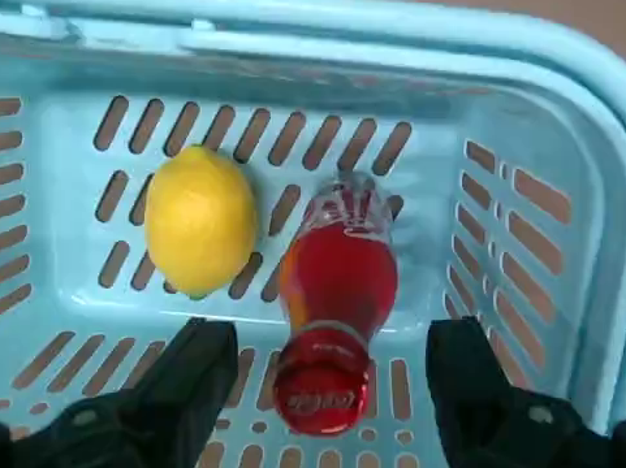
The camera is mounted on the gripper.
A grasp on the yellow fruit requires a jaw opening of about 60 millimeters.
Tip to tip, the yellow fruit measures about 85 millimeters.
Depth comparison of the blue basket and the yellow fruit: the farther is the yellow fruit.
